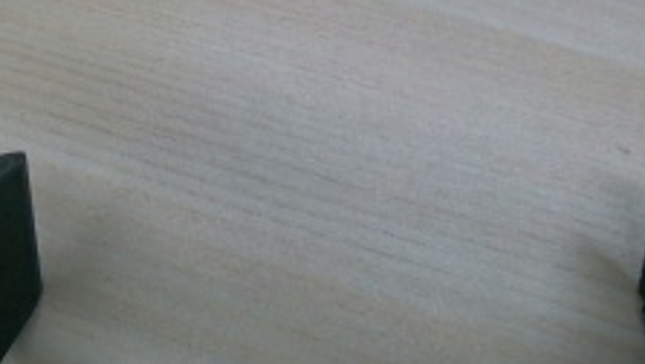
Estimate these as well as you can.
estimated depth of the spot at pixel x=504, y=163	13.1 cm
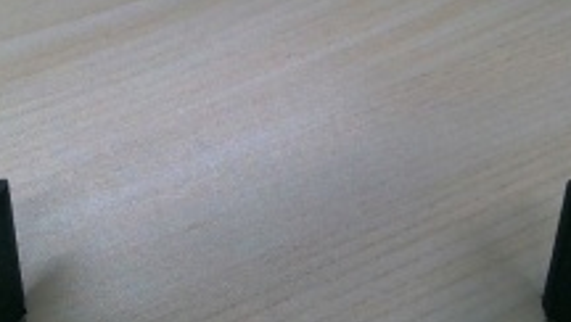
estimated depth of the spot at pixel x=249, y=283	10.5 cm
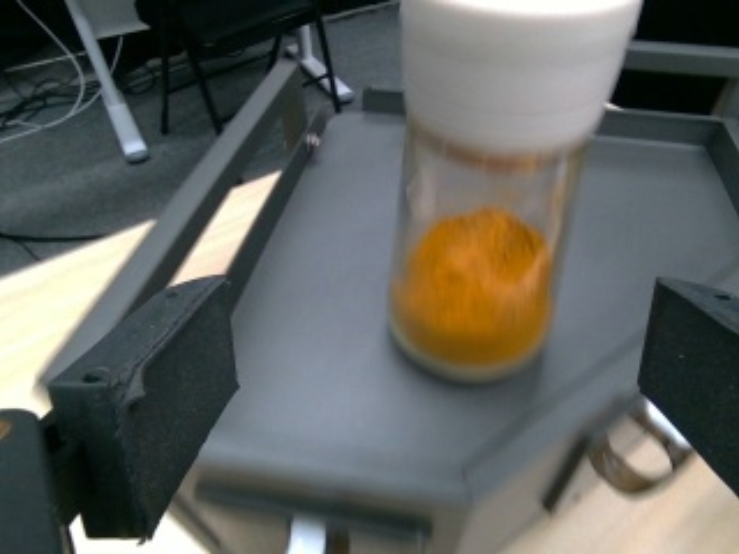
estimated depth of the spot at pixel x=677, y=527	25.0 cm
